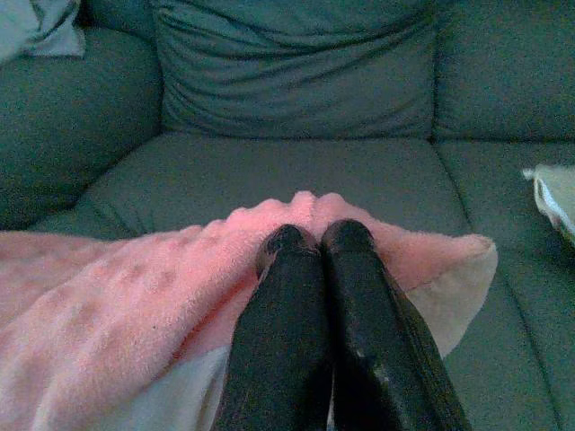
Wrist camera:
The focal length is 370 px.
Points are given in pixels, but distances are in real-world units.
distance between the spot at (172, 313) and the spot at (218, 40) ... 0.579m.
the spot at (172, 313) z-depth ... 0.091m.
camera depth of the spot at (71, 338) ... 0.101m.
the spot at (427, 94) depth value ... 0.598m.
the spot at (71, 338)–the spot at (380, 15) distance ... 0.605m.
viewer distance to the spot at (218, 40) ... 0.579m.
camera range gap the spot at (380, 15) over the spot at (205, 382) ... 0.469m.
the spot at (23, 120) depth estimate ... 0.454m.
